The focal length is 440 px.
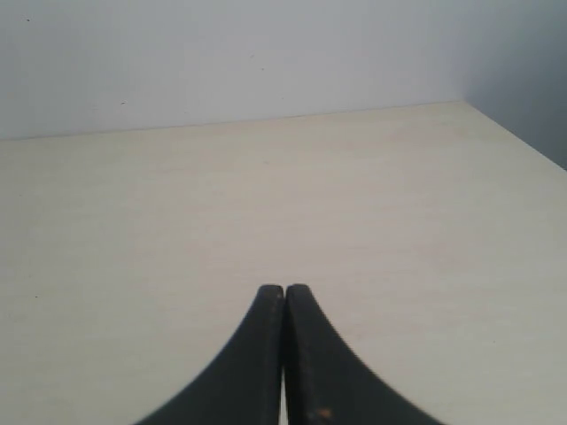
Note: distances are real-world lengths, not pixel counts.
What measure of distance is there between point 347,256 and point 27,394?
26.7cm

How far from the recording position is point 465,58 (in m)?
0.663

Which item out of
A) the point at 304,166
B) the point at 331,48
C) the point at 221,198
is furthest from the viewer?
the point at 331,48

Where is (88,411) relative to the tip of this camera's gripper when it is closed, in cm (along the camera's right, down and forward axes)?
(-12.5, 10.8, 16.5)

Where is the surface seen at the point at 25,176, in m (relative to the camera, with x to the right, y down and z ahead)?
(-0.319, -0.023, 0.548)

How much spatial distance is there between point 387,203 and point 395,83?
0.276 m

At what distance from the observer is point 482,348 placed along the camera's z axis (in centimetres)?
31.7

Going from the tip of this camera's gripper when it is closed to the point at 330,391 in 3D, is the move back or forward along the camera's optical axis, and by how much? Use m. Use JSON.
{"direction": "back", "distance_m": 0.051}

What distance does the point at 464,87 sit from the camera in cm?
69.3

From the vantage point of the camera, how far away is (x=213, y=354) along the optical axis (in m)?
0.319

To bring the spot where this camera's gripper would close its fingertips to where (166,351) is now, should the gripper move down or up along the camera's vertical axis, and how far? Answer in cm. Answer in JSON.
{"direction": "down", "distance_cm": 8.3}

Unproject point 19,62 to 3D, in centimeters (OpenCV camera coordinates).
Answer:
(-35.2, -17.8, 59.1)

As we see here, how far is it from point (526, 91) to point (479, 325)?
1.710 feet

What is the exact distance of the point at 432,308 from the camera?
349 mm

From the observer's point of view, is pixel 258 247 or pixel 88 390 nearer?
pixel 88 390

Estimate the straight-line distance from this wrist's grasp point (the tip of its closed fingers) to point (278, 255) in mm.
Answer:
288

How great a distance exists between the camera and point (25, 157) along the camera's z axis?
593 mm

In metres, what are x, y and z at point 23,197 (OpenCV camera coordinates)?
(-0.298, 0.002, 0.507)

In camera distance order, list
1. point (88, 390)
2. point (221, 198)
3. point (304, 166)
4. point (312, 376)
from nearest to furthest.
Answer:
point (312, 376) → point (88, 390) → point (221, 198) → point (304, 166)

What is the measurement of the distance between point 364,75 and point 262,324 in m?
0.617

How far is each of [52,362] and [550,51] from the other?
0.754 meters

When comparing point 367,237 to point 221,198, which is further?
point 221,198

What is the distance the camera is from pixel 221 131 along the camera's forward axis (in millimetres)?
649

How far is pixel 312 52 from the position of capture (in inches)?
24.73

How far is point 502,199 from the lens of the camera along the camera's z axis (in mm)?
475

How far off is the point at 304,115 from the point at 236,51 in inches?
5.68

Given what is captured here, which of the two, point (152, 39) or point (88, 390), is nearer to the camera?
point (88, 390)
